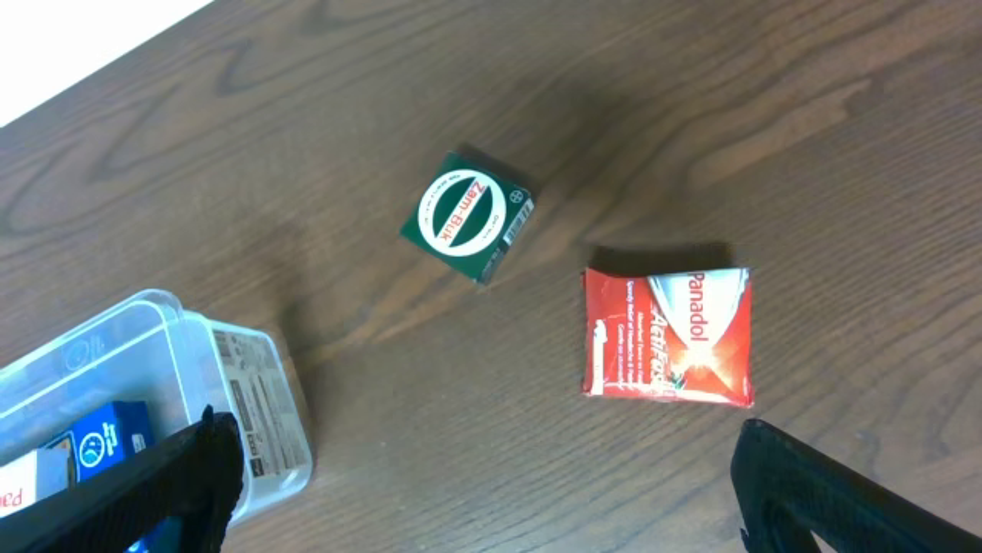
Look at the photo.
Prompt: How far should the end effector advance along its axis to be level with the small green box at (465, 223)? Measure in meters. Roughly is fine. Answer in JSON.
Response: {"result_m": 0.22}

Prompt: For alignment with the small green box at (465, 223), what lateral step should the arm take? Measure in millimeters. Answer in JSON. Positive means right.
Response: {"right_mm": -14}

